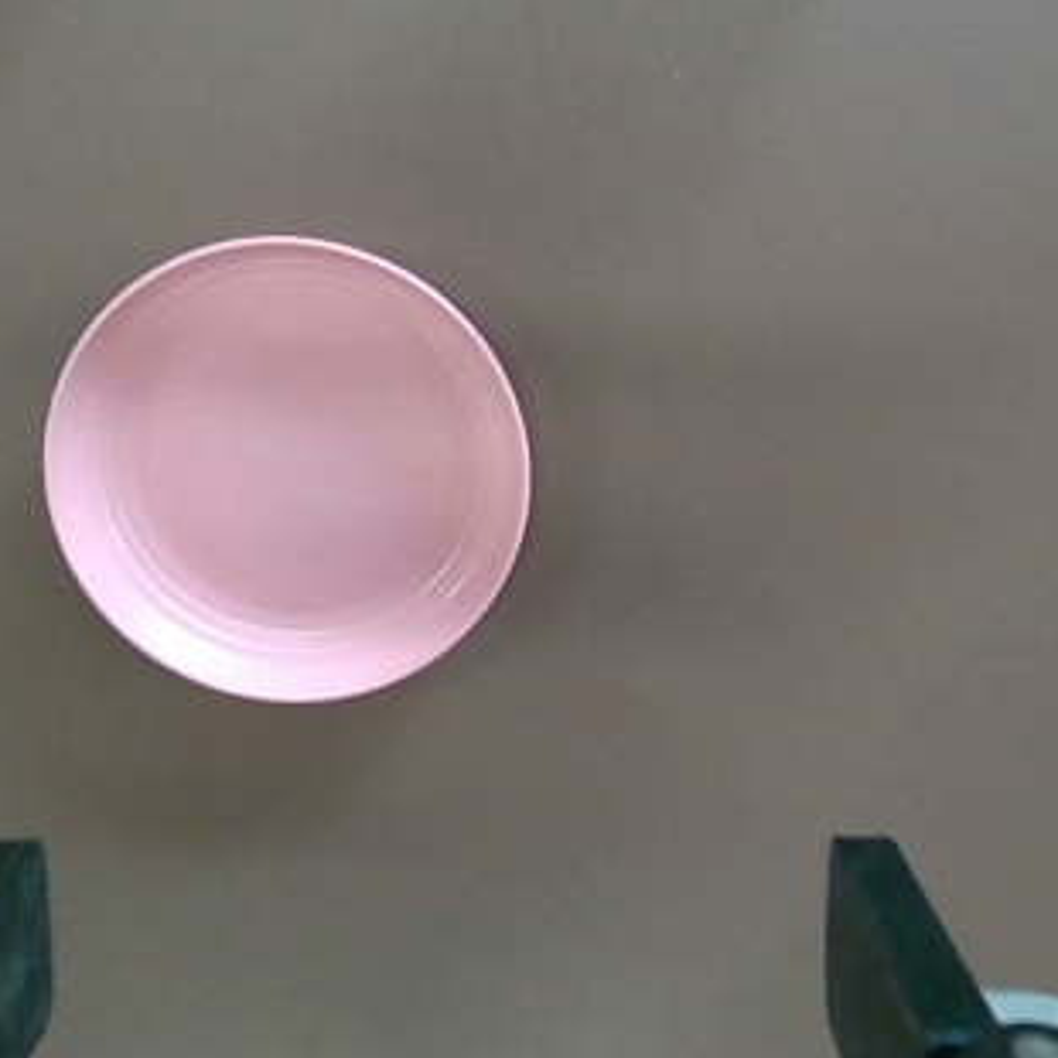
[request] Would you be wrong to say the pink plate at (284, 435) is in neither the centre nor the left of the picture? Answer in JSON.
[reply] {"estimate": "yes"}
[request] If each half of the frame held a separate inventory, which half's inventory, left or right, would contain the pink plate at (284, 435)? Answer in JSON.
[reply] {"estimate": "left"}
